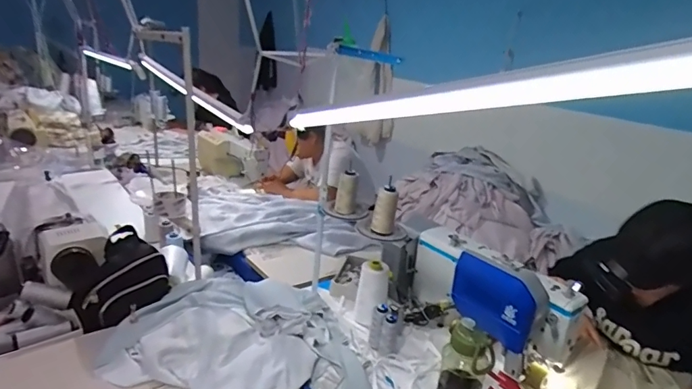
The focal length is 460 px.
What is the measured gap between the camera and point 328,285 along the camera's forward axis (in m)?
1.397

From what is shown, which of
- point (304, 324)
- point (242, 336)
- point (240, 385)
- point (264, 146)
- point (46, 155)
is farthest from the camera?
point (46, 155)

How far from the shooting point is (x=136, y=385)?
90.4cm

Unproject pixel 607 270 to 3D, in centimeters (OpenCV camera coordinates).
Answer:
(58.6, 17.1, 102.6)

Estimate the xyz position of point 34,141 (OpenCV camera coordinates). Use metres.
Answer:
(-1.621, -0.276, 2.377)

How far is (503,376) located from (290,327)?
20.48 inches

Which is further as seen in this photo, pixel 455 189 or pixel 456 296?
pixel 455 189

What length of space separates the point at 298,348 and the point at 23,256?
0.803 metres

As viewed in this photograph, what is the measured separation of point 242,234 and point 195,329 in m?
0.673

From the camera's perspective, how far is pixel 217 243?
1676mm

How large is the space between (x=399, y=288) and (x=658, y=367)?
687 millimetres

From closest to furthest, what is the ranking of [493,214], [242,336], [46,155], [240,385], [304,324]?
1. [240,385]
2. [242,336]
3. [304,324]
4. [46,155]
5. [493,214]

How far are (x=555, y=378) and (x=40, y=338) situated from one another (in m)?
1.178

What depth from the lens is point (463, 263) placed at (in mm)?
1044

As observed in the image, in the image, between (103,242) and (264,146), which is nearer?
(103,242)

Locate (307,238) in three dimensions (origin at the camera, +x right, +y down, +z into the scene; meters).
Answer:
(-0.137, 0.157, 1.646)

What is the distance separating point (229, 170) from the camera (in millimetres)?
2413

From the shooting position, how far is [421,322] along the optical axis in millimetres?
1213

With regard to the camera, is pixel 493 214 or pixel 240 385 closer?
pixel 240 385

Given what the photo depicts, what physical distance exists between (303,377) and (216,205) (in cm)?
98.1

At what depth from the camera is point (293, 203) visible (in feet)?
6.203

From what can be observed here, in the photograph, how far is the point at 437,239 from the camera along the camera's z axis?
4.235ft

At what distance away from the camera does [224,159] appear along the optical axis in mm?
2387
